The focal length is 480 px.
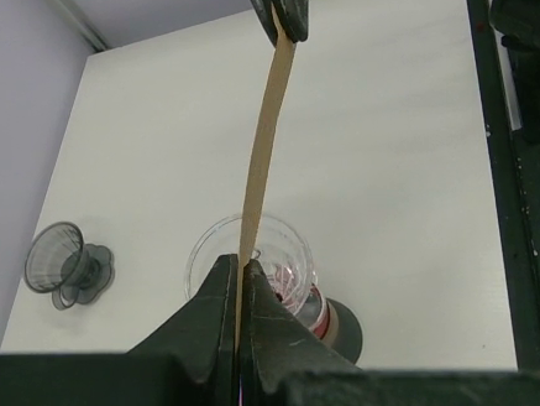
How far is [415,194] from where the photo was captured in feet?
1.921

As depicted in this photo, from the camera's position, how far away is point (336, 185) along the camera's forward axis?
63.0 centimetres

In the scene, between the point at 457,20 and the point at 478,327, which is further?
the point at 457,20

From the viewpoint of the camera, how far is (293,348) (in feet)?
0.266

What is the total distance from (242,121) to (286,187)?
14.6cm

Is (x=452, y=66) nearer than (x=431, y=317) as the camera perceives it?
No

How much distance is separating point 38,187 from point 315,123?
505mm

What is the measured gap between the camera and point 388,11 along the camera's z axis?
73.3 cm

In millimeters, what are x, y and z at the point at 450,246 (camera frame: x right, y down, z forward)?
(197, 48, 544)

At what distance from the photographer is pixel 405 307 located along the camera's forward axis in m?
0.530

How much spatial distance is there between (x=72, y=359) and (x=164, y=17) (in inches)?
39.96

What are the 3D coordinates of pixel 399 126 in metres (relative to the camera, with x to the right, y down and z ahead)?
(0.166, -0.098, 0.637)

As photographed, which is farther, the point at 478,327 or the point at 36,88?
the point at 36,88

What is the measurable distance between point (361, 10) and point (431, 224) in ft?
1.230

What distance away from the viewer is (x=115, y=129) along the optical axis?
2.771ft

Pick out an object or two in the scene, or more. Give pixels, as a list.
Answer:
- coffee filter [260,155]

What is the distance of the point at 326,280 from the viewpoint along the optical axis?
1.891ft

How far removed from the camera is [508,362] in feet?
1.558
